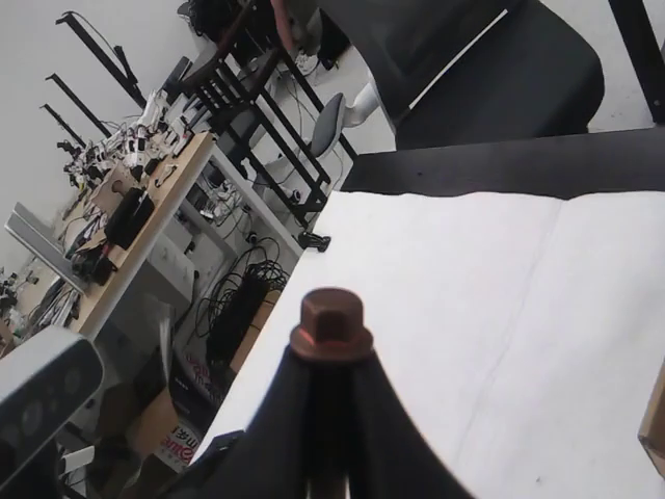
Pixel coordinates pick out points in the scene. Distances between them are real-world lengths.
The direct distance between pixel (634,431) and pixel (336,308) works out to 29 centimeters.
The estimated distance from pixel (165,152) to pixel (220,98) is 26 centimeters.
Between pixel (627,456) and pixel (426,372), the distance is 17 centimeters.
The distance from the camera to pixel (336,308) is 10 centimeters.
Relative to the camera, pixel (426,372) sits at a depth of 44 centimeters.
